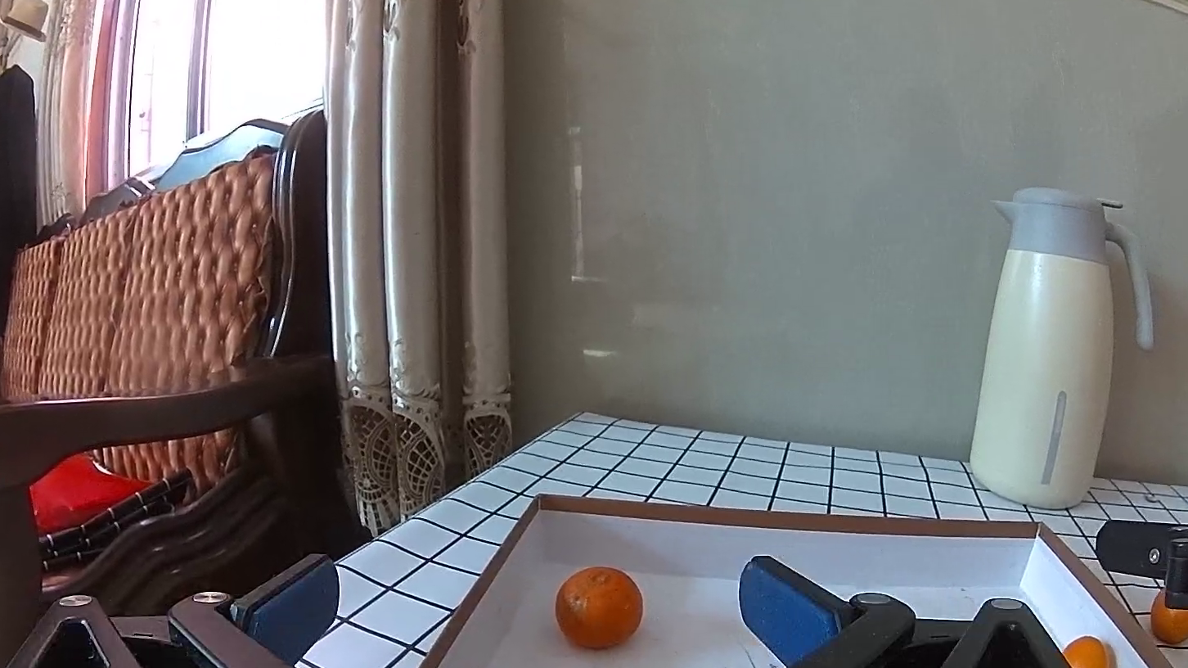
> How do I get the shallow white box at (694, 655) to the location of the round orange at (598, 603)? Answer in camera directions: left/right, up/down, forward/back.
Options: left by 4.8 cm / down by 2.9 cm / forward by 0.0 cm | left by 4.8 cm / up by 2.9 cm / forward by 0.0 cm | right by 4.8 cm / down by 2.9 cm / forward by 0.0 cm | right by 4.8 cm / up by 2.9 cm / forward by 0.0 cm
left by 4.8 cm / up by 2.9 cm / forward by 0.0 cm
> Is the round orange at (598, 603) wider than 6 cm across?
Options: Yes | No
No
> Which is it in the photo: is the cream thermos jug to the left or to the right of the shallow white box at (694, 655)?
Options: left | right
right
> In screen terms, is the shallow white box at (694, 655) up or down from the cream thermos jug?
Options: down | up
down
